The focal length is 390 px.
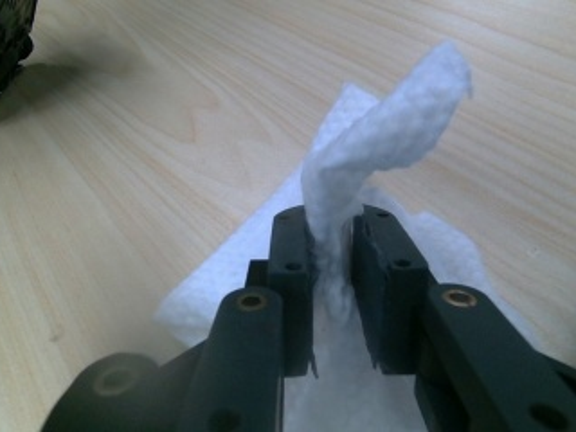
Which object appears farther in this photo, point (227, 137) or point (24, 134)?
point (24, 134)

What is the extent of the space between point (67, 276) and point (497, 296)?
0.153 meters

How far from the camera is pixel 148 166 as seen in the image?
0.579 ft

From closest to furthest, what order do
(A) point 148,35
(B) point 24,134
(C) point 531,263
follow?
(C) point 531,263 < (B) point 24,134 < (A) point 148,35

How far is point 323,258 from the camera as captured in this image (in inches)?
3.67

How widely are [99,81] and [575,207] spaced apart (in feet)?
0.771

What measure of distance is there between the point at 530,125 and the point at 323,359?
0.118 m

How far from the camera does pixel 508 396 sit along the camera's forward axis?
0.046m

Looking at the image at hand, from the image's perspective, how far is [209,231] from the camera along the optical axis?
15.0 cm

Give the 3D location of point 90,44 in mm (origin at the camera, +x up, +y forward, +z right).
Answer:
(109, 250, -125)

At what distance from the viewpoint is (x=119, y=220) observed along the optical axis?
0.163 meters

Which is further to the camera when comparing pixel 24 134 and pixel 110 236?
pixel 24 134

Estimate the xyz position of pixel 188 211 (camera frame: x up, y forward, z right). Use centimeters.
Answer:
(0.2, 15.7, -4.0)

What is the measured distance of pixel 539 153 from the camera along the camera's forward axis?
136 millimetres

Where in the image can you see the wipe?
[366,171]

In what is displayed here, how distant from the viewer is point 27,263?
0.161m

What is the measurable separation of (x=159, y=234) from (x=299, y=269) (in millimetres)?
96

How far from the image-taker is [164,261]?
0.147m
